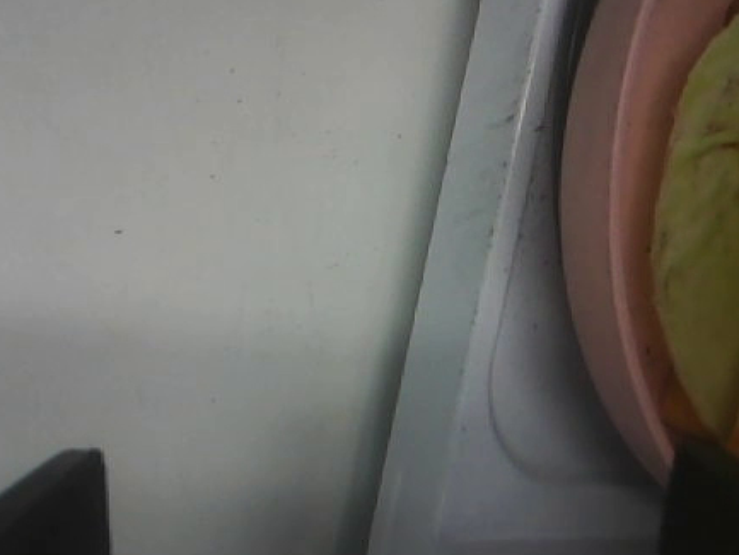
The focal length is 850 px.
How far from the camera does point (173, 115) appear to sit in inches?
8.68

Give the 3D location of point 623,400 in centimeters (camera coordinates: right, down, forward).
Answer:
(6.2, 3.0, 20.5)

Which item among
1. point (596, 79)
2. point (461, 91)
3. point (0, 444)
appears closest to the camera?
point (596, 79)

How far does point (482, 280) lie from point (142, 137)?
9.3 cm

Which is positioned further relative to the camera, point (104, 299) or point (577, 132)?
point (104, 299)

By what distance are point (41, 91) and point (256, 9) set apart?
2.33 inches

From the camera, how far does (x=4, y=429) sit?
0.691 feet

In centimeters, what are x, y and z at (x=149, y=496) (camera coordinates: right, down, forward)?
(-5.9, 5.9, 23.1)

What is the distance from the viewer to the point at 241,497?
24.4cm

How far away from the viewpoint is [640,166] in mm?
216

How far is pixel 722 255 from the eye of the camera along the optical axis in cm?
22.3

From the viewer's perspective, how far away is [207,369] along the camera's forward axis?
233 millimetres

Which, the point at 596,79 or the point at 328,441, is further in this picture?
the point at 328,441

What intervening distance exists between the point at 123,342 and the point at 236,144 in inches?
2.35

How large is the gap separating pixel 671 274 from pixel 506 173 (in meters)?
0.050

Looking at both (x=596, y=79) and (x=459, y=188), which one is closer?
(x=596, y=79)

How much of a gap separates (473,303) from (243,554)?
3.99 inches

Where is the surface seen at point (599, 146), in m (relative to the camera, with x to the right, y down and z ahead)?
(0.050, -0.029, 0.185)

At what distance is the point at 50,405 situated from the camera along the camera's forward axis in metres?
0.215

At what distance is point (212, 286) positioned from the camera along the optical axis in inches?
9.07

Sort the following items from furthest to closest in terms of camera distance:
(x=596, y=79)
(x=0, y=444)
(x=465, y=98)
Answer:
(x=465, y=98) > (x=0, y=444) > (x=596, y=79)

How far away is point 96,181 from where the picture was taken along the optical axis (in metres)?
0.213

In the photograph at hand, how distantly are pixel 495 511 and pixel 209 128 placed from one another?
0.129 metres
